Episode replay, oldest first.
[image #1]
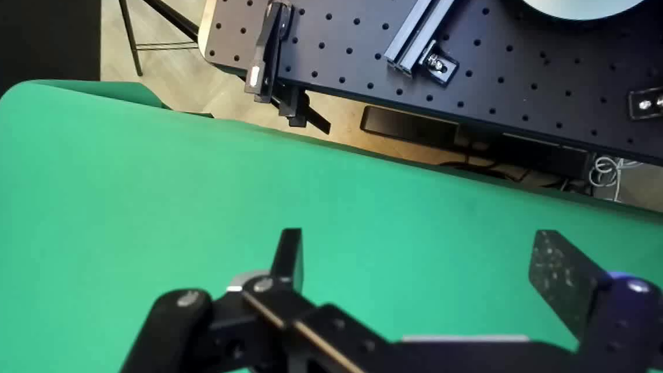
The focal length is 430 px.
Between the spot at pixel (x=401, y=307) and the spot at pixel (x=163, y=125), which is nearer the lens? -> the spot at pixel (x=401, y=307)
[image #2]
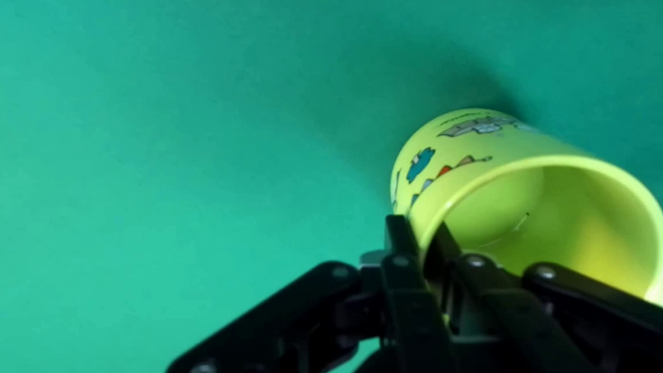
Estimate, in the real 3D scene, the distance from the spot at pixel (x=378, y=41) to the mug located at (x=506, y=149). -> 9.6 centimeters
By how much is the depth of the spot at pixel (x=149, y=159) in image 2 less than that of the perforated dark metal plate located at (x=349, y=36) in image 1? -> 21.4 centimeters
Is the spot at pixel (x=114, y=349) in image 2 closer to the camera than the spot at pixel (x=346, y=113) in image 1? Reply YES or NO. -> YES
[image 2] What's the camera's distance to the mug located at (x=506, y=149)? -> 14.7 centimeters
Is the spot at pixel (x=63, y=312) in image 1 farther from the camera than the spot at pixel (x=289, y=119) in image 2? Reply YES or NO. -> YES
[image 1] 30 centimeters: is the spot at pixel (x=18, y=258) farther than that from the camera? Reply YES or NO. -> YES
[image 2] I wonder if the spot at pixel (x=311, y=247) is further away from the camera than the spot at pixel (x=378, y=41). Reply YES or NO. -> YES
